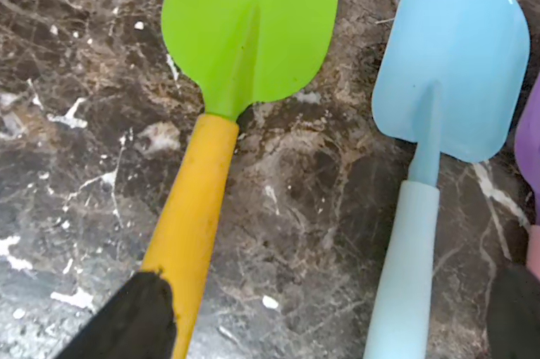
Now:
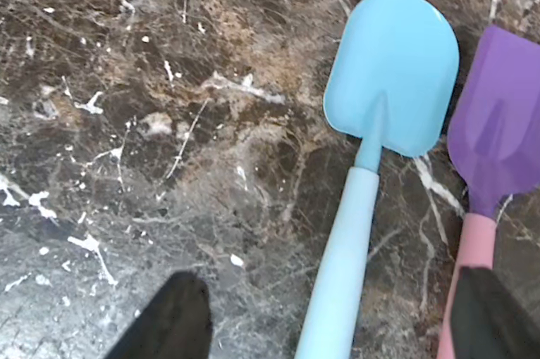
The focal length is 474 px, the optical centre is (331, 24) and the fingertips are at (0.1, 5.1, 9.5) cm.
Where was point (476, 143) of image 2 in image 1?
out of view
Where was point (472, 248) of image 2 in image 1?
out of view
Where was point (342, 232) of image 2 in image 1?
[401, 259]
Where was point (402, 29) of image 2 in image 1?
[465, 6]
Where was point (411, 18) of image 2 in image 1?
out of view
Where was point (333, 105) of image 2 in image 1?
[384, 104]
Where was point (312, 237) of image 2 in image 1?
[359, 266]
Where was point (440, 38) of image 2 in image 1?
[506, 16]
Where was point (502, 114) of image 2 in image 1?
out of view
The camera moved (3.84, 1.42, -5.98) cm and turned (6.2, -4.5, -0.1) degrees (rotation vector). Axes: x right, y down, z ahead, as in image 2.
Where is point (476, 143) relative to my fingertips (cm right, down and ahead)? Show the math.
Same point in image 1: out of view, so can't triangulate
Estimated depth ≈ 27.4 cm
Right of the camera ≈ 8.4 cm
Down from the camera ≈ 6.4 cm
Offset = (right, down, depth) - fingertips = (8.4, 6.4, 27.4) - (0.1, 5.1, 9.5) = (8.3, 1.3, 17.9) cm
Is that point where the fingertips would close? no
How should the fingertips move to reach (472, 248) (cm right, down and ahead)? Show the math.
Same point in image 1: out of view, so can't triangulate
Estimated depth ≈ 25.9 cm
Right of the camera ≈ 7.7 cm
Down from the camera ≈ 11.4 cm
Offset = (right, down, depth) - fingertips = (7.7, 11.4, 25.9) - (0.1, 5.1, 9.5) = (7.6, 6.3, 16.4) cm
Is that point where the fingertips would close? no
